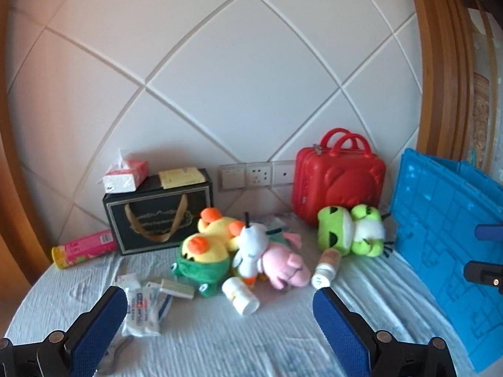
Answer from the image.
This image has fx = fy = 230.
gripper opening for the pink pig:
8.5 centimetres
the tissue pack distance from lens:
48.9 centimetres
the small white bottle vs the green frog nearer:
the small white bottle
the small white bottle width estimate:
4.4 centimetres
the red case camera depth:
55.4 centimetres
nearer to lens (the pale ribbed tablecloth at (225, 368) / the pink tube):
the pale ribbed tablecloth
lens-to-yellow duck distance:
47.0 centimetres
